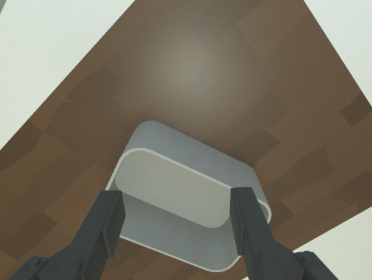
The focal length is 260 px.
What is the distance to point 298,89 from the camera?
0.285 meters

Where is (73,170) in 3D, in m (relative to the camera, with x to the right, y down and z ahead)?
(-0.145, 0.039, 0.336)

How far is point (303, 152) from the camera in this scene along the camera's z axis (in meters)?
0.318

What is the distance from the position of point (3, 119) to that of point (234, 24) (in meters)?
0.285

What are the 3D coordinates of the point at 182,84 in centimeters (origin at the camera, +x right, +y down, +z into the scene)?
(-0.3, -6.1, 28.6)

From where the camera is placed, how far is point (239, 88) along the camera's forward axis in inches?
11.27

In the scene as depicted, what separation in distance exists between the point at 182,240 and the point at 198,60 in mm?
216

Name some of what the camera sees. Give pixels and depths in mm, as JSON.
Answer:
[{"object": "bin", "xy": [180, 196], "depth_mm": 346}]

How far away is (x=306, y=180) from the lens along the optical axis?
334 mm

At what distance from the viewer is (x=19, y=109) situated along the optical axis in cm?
30.4

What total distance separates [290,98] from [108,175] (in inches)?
9.51

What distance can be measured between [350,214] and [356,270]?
4.44 inches

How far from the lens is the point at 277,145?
1.031 feet

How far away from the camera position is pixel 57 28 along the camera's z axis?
26.6 centimetres

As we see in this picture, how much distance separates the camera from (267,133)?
0.308 meters
